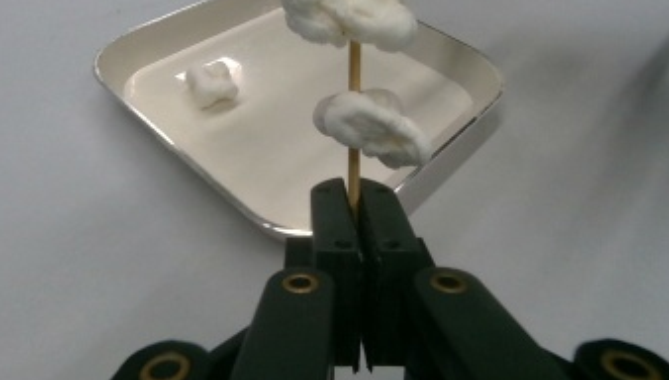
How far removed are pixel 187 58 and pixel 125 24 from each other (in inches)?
2.07

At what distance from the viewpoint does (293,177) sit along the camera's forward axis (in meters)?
0.176

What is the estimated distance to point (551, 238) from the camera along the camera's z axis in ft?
0.570

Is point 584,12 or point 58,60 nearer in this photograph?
point 58,60

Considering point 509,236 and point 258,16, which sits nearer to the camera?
point 509,236

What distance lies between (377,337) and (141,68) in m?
0.188

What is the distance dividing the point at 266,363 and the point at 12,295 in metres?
0.124

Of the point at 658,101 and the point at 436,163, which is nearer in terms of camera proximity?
the point at 436,163

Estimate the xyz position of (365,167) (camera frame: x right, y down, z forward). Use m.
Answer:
(0.013, -0.010, 0.185)

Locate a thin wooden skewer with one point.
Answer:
[355,165]

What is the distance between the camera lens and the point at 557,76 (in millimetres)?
249

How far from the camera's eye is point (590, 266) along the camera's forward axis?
0.168 metres

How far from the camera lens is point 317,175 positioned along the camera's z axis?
178 mm

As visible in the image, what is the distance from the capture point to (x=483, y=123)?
0.215 metres

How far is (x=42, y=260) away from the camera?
141 mm

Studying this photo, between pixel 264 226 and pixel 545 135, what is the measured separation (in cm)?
15.0

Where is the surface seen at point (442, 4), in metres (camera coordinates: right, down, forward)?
(0.071, -0.123, 0.291)

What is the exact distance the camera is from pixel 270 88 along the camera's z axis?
210mm
